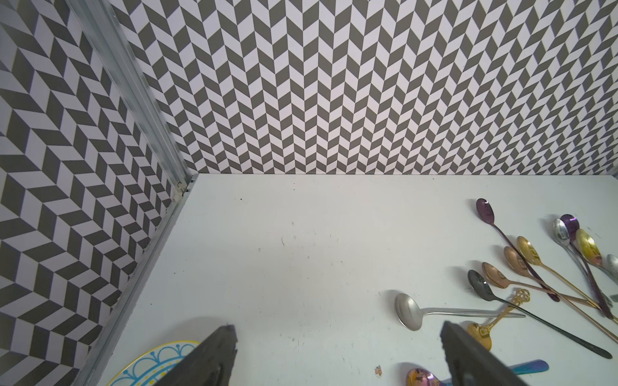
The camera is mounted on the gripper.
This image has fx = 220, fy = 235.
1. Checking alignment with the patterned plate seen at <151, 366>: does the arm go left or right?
Going by the photo, left.
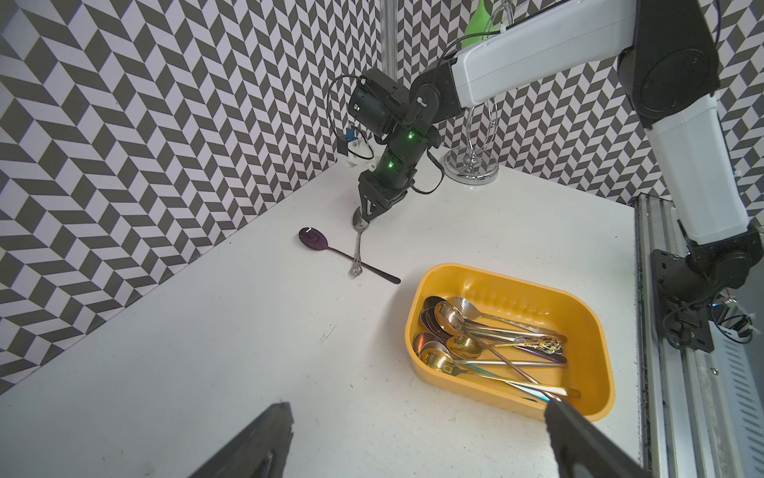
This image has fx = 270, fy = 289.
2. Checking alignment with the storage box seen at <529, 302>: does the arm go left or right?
Going by the photo, right.
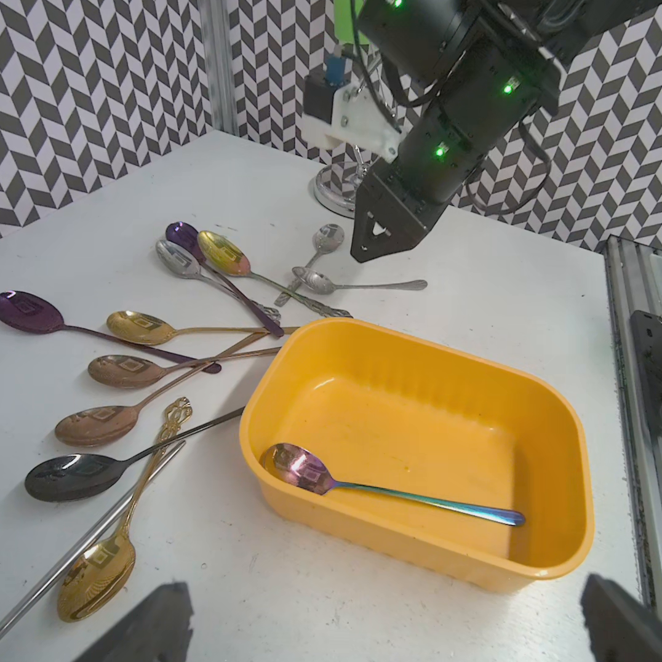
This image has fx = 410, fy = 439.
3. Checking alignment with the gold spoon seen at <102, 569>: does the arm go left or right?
Going by the photo, left.
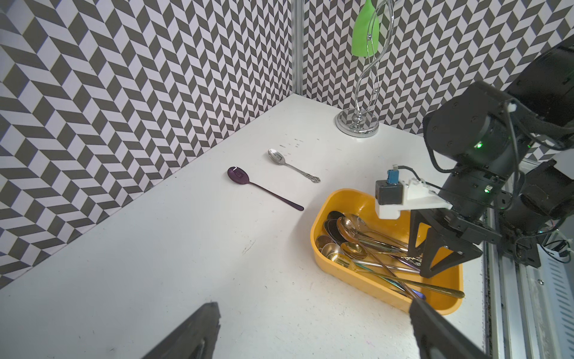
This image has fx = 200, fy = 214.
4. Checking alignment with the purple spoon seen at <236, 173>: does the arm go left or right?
Going by the photo, left.
